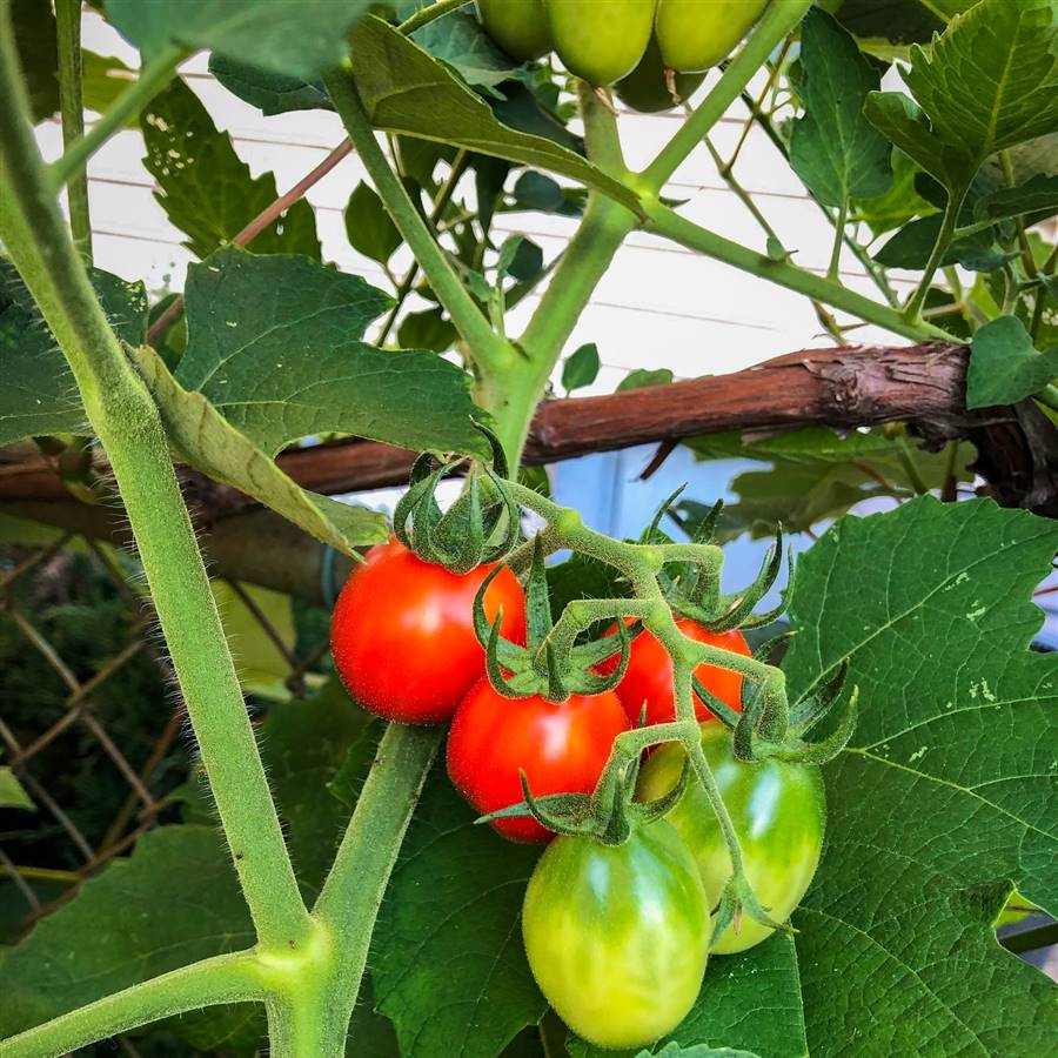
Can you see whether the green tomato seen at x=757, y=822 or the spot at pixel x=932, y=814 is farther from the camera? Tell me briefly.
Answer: That's the spot at pixel x=932, y=814.
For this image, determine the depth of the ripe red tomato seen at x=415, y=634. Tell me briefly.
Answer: 0.268 meters, roughly.
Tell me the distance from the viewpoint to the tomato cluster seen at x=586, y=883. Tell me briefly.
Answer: Roughly 0.245 meters.
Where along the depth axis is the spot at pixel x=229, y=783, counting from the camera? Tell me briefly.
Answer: Close to 0.243 meters.
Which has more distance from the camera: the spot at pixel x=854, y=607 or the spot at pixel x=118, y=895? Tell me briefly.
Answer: I think the spot at pixel x=118, y=895.
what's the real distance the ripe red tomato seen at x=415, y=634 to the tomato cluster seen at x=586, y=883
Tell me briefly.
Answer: That's roughly 0.053 meters.
